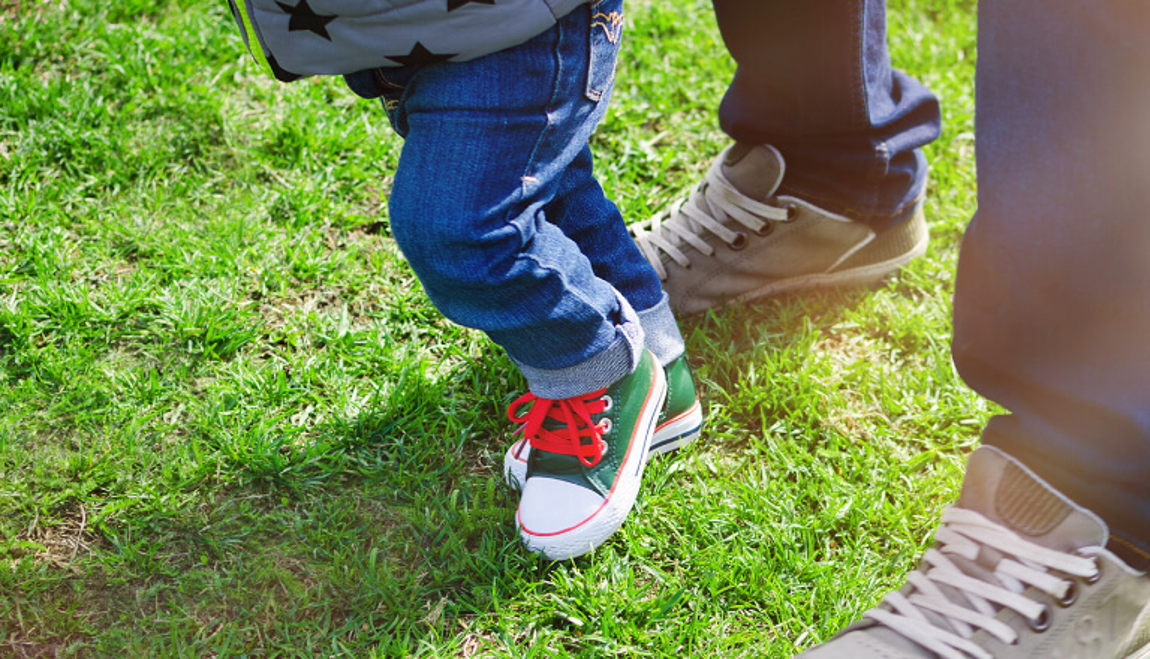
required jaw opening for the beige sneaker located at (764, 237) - 4.5 in
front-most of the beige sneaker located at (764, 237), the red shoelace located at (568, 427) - the red shoelace
